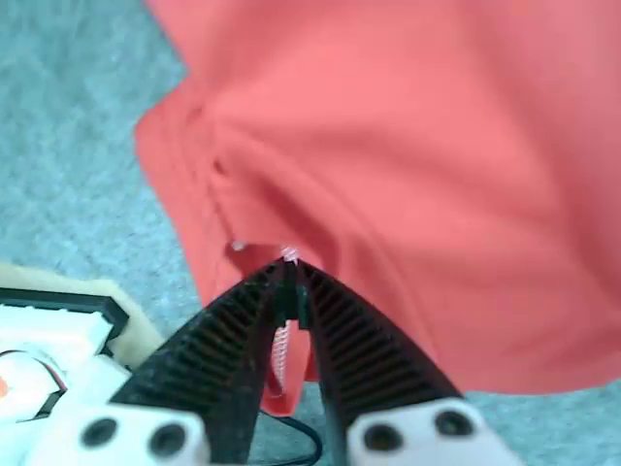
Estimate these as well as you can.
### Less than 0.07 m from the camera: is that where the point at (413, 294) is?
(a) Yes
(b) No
(b)

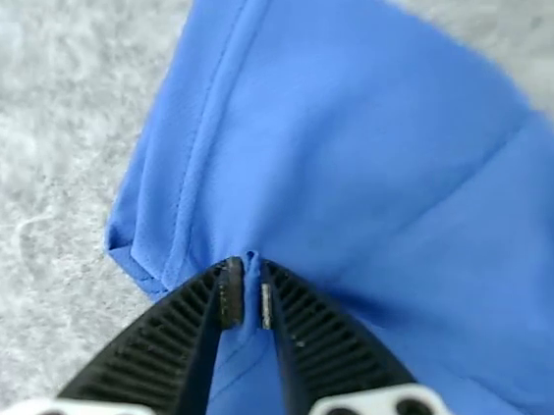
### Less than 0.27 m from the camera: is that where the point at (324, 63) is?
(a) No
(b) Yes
(b)

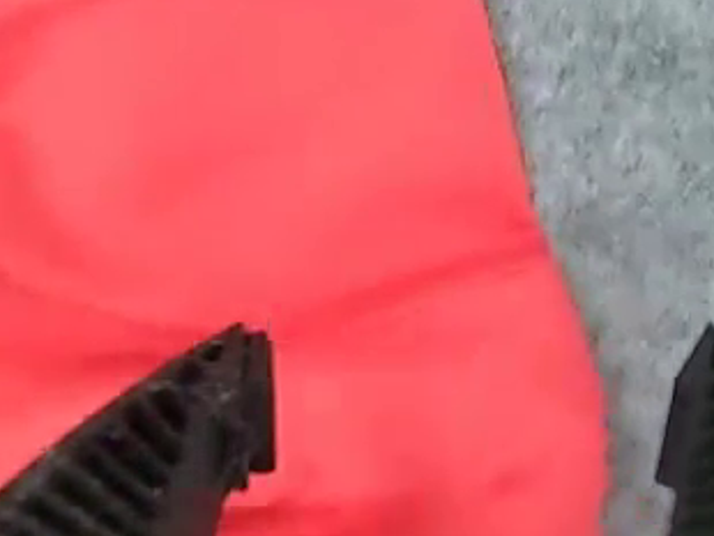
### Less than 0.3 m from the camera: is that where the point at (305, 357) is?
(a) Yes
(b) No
(a)

